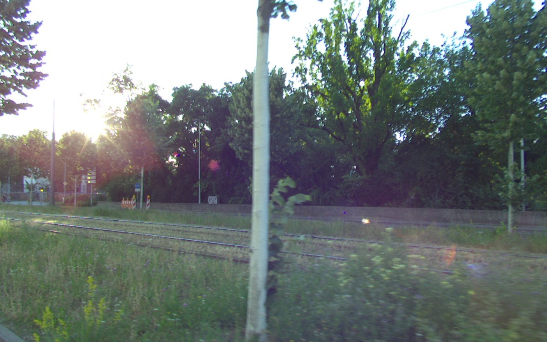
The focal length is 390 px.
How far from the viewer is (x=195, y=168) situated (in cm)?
4055

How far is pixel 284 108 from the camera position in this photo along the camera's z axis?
17.1 meters

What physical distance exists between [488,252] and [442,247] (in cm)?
117

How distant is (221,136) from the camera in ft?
107

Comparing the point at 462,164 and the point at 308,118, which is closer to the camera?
the point at 462,164

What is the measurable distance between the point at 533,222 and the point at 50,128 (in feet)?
120

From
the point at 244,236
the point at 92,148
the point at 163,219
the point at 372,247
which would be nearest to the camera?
the point at 372,247

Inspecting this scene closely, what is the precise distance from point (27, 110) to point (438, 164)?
21.9m

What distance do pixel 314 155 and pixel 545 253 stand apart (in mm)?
22848

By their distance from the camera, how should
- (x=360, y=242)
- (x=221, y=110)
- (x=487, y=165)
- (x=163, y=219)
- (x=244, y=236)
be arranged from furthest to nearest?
(x=221, y=110) → (x=487, y=165) → (x=163, y=219) → (x=244, y=236) → (x=360, y=242)

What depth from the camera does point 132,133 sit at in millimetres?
23970

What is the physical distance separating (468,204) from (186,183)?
26344mm

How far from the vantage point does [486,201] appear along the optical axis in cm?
2241

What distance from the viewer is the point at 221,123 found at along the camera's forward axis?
34.9 metres

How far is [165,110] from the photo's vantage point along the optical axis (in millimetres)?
44381

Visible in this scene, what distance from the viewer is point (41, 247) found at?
8.94 metres

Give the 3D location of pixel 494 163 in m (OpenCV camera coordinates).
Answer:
(12.57, -0.40, 22.75)

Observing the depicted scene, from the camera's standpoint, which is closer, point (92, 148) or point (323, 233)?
point (323, 233)

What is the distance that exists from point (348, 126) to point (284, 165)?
8.14 meters

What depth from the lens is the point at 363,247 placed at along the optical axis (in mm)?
9305

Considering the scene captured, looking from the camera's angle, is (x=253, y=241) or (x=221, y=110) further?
(x=221, y=110)

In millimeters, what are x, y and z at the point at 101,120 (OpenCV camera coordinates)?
(-22306, -6324, 49847)

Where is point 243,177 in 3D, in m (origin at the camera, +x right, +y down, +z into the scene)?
(-2.73, 0.58, 34.96)
